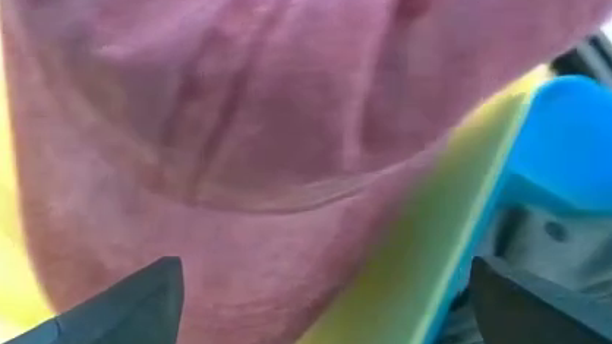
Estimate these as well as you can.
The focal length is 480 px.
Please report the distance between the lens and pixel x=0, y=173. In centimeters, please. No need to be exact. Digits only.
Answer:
18
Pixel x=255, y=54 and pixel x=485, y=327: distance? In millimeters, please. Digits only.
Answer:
73
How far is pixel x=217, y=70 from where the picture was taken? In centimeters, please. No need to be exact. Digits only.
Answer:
9
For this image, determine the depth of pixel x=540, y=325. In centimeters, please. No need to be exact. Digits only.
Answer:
8
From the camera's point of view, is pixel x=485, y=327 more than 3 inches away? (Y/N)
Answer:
Y.
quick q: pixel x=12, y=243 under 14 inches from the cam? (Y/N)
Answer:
Y.
